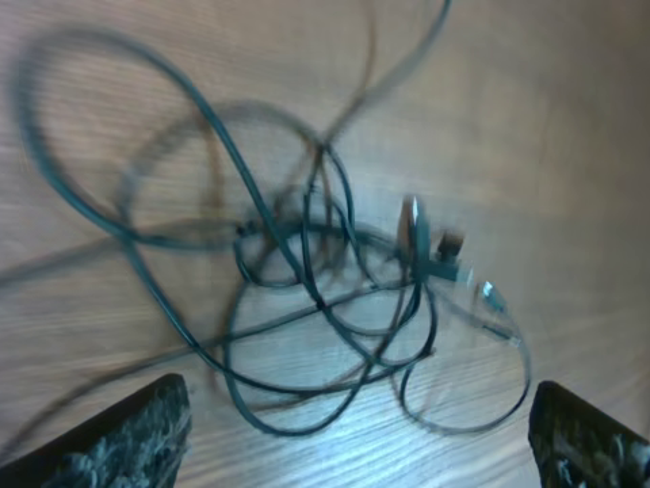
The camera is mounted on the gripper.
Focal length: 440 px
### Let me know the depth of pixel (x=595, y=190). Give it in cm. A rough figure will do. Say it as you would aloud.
forty-three centimetres

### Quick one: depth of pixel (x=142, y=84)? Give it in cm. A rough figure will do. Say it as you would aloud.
nineteen centimetres

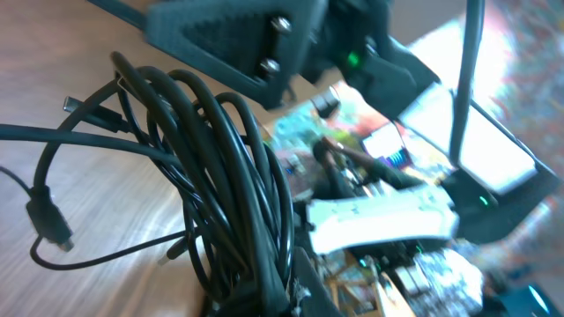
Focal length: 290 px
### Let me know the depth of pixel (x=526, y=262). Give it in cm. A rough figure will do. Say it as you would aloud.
two hundred seventy-two centimetres

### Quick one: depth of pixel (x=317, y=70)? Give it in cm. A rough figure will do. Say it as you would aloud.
twenty-seven centimetres

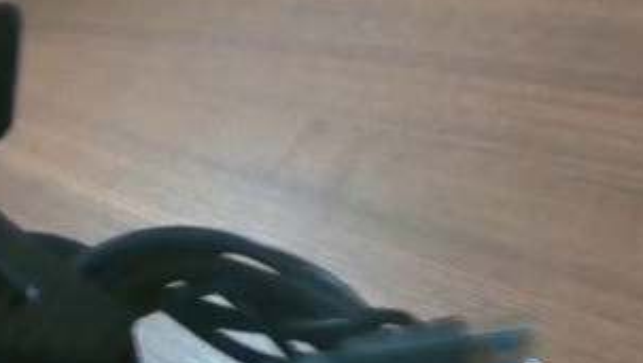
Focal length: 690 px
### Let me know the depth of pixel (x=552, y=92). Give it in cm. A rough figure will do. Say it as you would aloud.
thirty-four centimetres

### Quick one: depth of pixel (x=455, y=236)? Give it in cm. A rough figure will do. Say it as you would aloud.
thirty-one centimetres

